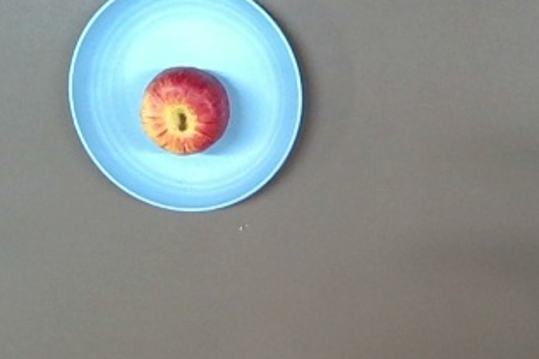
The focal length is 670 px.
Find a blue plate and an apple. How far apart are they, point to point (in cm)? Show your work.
Blue plate: pixel (165, 23), depth ~ 56.8 cm
Apple: pixel (184, 103), depth ~ 52.5 cm
Offset in the image plane ~ 8.1 cm
Depth offset = 56.8 - 52.5 = 4.3 cm
Total distance = sqrt(offset in the image plane**2 + depth offset**2) = sqrt(8.1**2 + 4.3**2) = 9.2 cm
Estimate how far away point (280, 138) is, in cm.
58.0
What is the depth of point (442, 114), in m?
0.59
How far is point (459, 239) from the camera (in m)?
0.62
